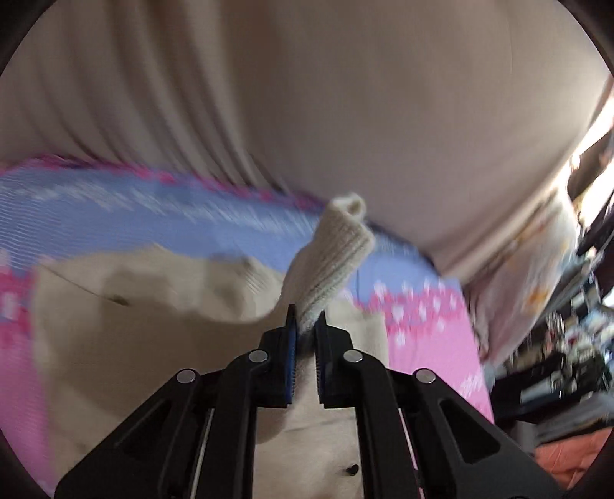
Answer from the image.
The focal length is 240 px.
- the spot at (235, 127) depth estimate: 27.5 cm
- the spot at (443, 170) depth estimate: 32.7 cm
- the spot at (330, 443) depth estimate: 22.1 cm
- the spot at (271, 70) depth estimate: 19.6 cm
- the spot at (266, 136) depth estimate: 29.4 cm
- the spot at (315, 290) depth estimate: 10.3 cm
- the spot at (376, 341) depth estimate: 36.2 cm
